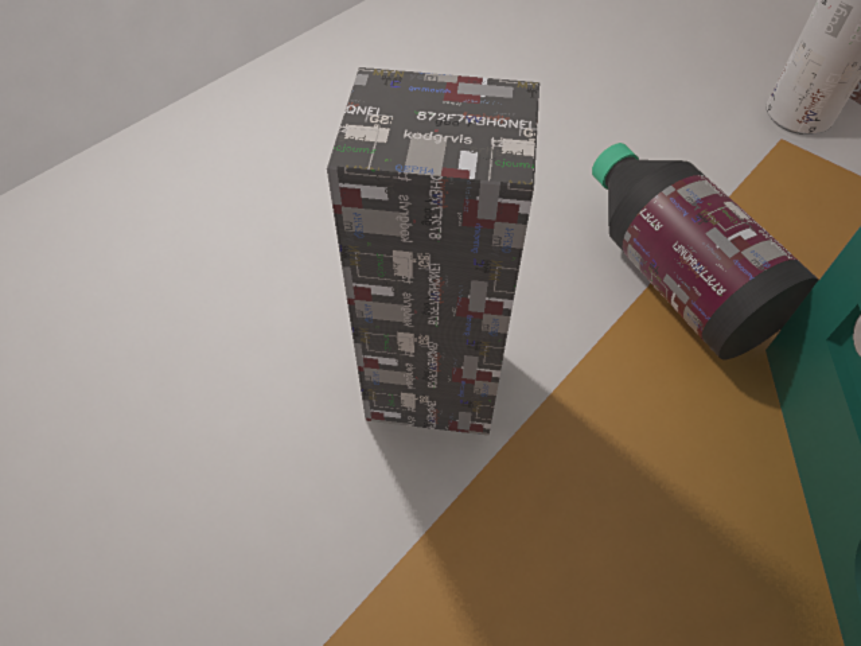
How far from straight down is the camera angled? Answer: 35 deg
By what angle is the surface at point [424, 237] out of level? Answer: 90 deg
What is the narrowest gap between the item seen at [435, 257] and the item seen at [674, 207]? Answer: 10.2cm
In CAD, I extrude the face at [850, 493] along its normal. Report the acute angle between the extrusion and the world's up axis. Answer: 90 deg
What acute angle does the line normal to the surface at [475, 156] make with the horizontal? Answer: 90 deg
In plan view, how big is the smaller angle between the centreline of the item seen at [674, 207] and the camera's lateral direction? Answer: 62 deg
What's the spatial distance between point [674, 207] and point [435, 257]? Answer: 20.3cm
